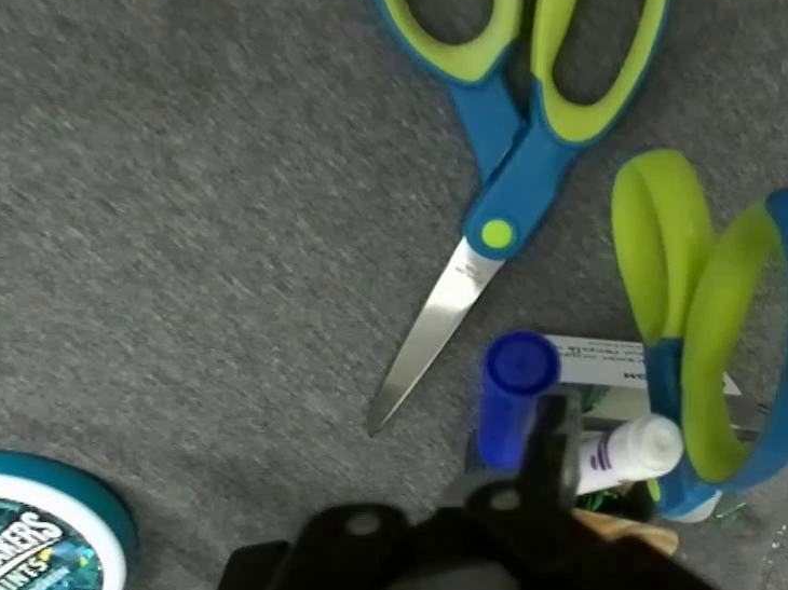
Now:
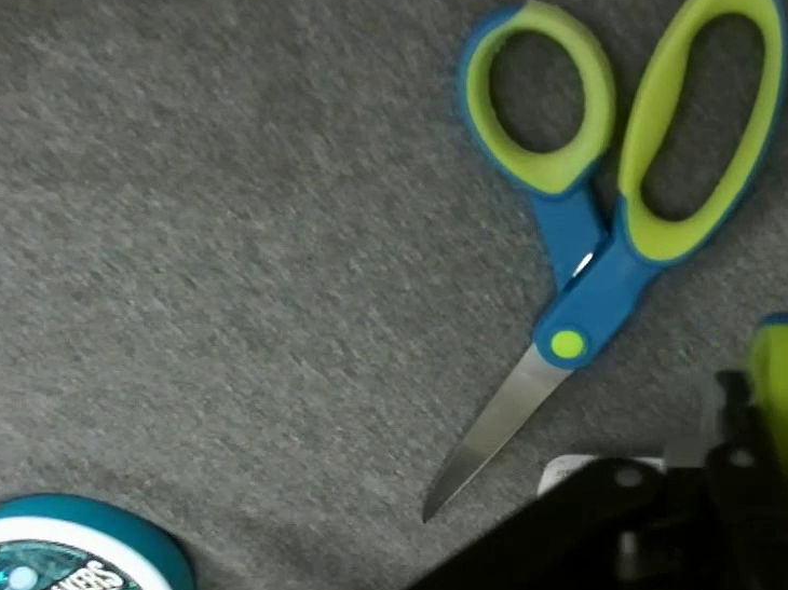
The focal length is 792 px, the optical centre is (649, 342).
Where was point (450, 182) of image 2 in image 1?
[369, 82]
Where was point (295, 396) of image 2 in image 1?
[227, 318]
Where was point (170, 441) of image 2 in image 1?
[98, 381]
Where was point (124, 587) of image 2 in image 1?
[63, 537]
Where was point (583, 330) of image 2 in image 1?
[510, 219]
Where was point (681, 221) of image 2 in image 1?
[591, 104]
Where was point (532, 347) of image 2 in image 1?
[462, 244]
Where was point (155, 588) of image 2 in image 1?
[98, 535]
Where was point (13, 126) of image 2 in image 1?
out of view
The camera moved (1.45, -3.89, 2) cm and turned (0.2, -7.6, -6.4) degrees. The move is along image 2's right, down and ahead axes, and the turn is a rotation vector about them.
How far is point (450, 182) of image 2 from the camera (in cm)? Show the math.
Same point in image 1: (369, 82)
Lens distortion: small
Corrected for the turn = (369, 82) rotated by (-0.2, 7.6, 6.4) degrees = (512, 71)
Parallax in y = 71 − 182 = -111 px
Pixels from centre = 71 − 342 = -271 px
Depth = (focal length × move down − pixels from centre × move ahead) / parallax = (792 × (-3.89) − (-271) × 2) / (-111) = (-3080.88 − (-542)) / (-111) = -2538.88 / (-111) = 22.9 cm
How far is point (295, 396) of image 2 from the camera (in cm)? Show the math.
Same point in image 1: (227, 318)
Lens distortion: small
Corrected for the turn = (227, 318) rotated by (-0.2, 7.6, 6.4) degrees = (358, 284)
Parallax in y = 284 − 396 = -112 px
Pixels from centre = 284 − 342 = -58 px
Depth = (focal length × move down − pixels from centre × move ahead) / parallax = (792 × (-3.89) − (-58) × 2) / (-112) = (-3080.88 − (-116)) / (-112) = -2964.88 / (-112) = 26.5 cm
